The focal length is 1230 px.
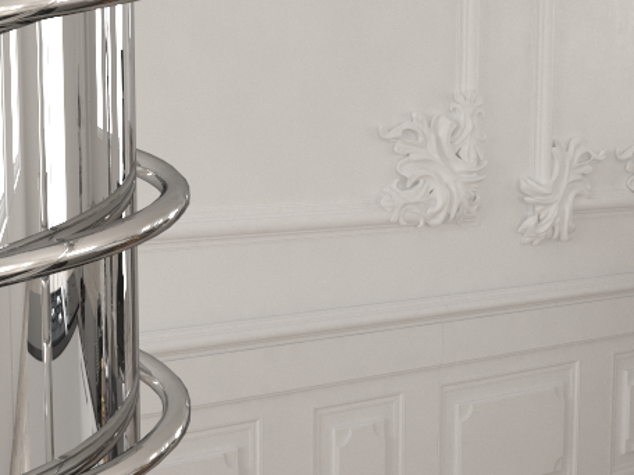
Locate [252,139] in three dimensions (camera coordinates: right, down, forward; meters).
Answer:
(-0.15, -0.23, 2.95)

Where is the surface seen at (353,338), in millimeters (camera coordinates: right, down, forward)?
(96, 259, 3154)

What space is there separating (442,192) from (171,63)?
33.5 inches

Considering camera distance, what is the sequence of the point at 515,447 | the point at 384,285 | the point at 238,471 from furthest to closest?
the point at 515,447 → the point at 384,285 → the point at 238,471

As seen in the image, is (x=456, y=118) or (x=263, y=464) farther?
(x=456, y=118)

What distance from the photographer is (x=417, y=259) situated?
10.8 ft

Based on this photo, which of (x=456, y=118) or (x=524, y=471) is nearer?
(x=456, y=118)

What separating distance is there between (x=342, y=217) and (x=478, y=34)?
0.66 meters

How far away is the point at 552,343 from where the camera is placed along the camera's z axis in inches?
142

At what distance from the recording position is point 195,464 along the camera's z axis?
2.90 metres

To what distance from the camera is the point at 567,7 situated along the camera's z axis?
356 cm

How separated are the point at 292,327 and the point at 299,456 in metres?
0.34

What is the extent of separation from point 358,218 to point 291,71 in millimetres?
412

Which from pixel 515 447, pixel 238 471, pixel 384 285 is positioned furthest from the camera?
pixel 515 447

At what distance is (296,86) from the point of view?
119 inches

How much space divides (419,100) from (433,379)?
761mm

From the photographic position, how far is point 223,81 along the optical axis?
9.46 feet

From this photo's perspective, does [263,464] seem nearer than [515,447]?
Yes

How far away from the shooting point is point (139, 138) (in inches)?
109

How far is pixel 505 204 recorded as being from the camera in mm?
3476

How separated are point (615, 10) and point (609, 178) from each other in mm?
507

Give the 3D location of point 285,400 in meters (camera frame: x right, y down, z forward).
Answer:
(-0.08, 0.41, 3.06)

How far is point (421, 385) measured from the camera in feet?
10.9
